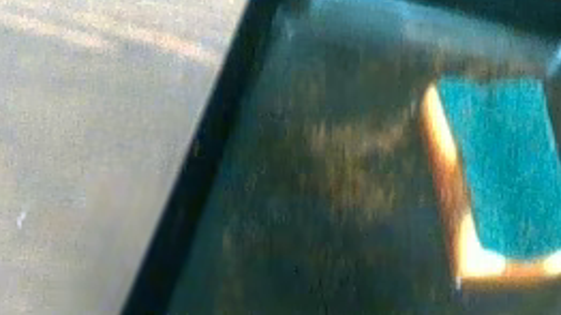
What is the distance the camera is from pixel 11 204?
0.986 feet

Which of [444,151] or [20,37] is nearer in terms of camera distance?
[444,151]

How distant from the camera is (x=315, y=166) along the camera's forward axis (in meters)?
0.32

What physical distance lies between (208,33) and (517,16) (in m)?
0.16

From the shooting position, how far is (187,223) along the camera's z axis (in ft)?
0.94

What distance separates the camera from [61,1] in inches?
14.29

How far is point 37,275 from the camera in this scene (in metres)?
0.28

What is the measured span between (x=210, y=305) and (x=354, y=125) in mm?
109

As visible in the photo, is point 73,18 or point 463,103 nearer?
point 463,103

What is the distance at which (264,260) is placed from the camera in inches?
11.43

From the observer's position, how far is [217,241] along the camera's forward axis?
0.29 meters

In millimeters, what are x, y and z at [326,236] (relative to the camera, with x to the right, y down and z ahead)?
(21, 34, 298)

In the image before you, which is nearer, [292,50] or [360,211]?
[360,211]

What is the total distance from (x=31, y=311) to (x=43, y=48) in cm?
13.2

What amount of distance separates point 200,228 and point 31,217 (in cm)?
6.8

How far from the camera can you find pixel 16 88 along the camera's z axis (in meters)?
0.33

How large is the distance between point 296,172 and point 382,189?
39mm

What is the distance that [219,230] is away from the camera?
297mm

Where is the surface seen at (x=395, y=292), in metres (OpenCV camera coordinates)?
(0.048, 0.056, 0.286)

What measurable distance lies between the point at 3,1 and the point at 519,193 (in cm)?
26.5

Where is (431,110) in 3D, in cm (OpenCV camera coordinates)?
(6.9, -2.1, 31.0)
